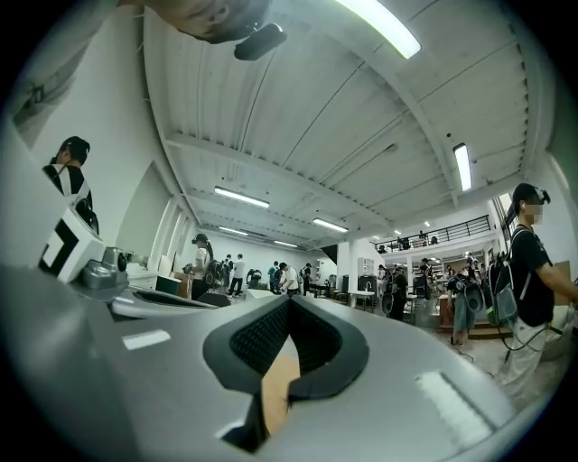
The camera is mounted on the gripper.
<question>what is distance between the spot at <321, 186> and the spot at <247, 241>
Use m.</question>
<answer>3.76</answer>
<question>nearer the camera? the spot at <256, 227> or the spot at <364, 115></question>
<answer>spot at <364, 115></answer>
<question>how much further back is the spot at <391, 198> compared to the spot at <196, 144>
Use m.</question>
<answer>0.92</answer>
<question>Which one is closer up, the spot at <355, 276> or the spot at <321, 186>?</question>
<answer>spot at <321, 186></answer>
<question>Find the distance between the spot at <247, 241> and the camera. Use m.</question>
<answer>5.17</answer>
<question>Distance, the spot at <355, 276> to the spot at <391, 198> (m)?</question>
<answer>2.89</answer>
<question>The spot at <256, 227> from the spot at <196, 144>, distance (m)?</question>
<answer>3.53</answer>
